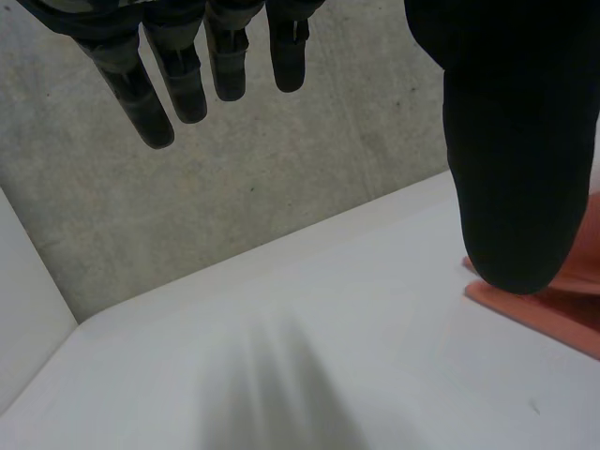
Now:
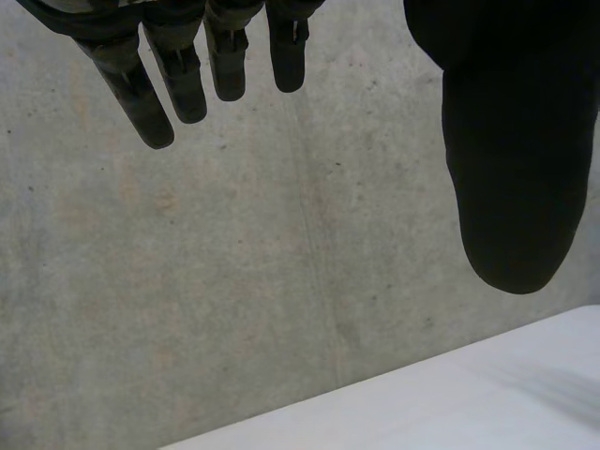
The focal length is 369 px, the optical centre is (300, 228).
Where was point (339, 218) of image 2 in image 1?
[352, 15]
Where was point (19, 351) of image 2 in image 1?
[47, 185]
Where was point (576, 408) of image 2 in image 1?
out of view
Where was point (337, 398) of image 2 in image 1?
[369, 206]
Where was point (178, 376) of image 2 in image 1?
[207, 199]
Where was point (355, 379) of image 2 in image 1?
[386, 191]
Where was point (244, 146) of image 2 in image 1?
out of view
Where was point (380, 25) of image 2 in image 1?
out of view
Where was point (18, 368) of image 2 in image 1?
[52, 202]
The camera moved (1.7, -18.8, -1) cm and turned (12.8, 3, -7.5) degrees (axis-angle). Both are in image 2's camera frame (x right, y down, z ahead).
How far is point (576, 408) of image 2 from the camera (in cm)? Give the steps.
Same point in image 1: out of view, so can't triangulate
Estimated depth ≈ 52.9 cm
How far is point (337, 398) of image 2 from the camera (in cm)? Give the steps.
Same point in image 1: (369, 206)
Lens distortion: small
With the camera's turn undone = (369, 206) rotated by (-12.8, -3, 7.5) degrees = (347, 297)
Disparity in y = 297 − 398 = -101 px
Pixels from centre = 297 − 228 = 69 px
Depth = (focal length × move down − pixels from centre × move ahead) ÷ disparity = (369 × (-18.8) − 69 × (-1)) ÷ (-101) = (-6937.2 − (-69)) ÷ (-101) = -6868.2 ÷ (-101) = 68.0 cm
